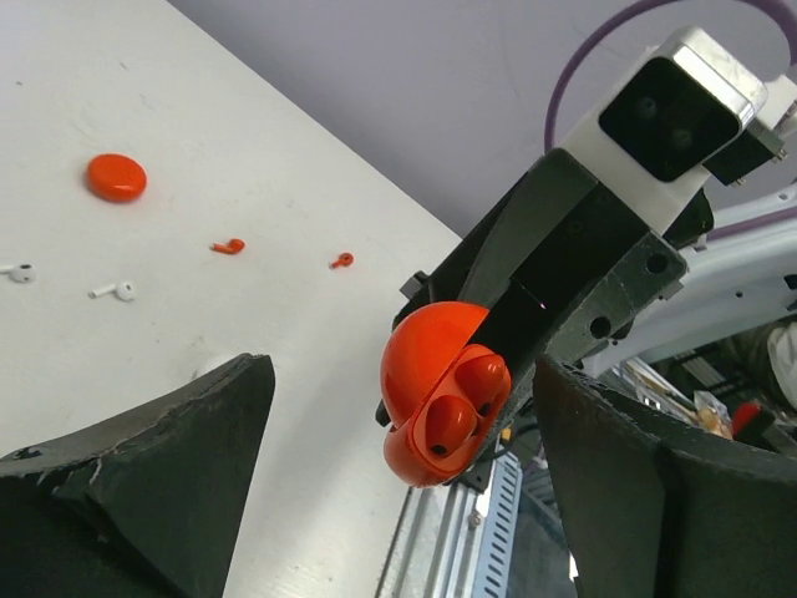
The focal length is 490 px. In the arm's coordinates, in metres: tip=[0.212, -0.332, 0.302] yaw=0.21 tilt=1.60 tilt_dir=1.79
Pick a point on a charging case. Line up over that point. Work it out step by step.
Charging case: at (436, 399)
Spot straight below the gripper: (399, 362)
Offset right in the image: about 0.006 m
Offset up in the image: about -0.017 m
Image right, in the arm's axes = (cos(yaw), sin(yaw)) = (cos(0.21), sin(0.21)) = (0.978, 0.208)
Image up, in the arm's axes = (-sin(yaw), cos(yaw)) = (-0.208, 0.978)
Move = offset right * image right + offset up * image up = 0.006 * (0.978, 0.208) + (-0.017) * (-0.208, 0.978) = (0.009, -0.015) m
Target = tip + move = (0.212, -0.332) + (0.009, -0.015) = (0.221, -0.347) m
Length of the move = sqrt(0.009^2 + (-0.015)^2) = 0.017 m
Lined up to begin with (within 0.02 m)? 0.017 < 0.02, so yes
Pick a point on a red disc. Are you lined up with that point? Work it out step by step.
Red disc: at (116, 178)
Spot straight below the gripper: (399, 362)
Offset right in the image: about -0.149 m
Offset up in the image: about 0.285 m
Image right, in the arm's axes = (cos(yaw), sin(yaw)) = (cos(0.21), sin(0.21)) = (0.978, 0.208)
Image up, in the arm's axes = (-sin(yaw), cos(yaw)) = (-0.208, 0.978)
Move = offset right * image right + offset up * image up = -0.149 * (0.978, 0.208) + 0.285 * (-0.208, 0.978) = (-0.205, 0.248) m
Target = tip + move = (0.212, -0.332) + (-0.205, 0.248) = (0.007, -0.084) m
Length of the move = sqrt((-0.205)^2 + 0.248^2) = 0.322 m
Lined up (within 0.02 m)? 0.322 >= 0.02, so no
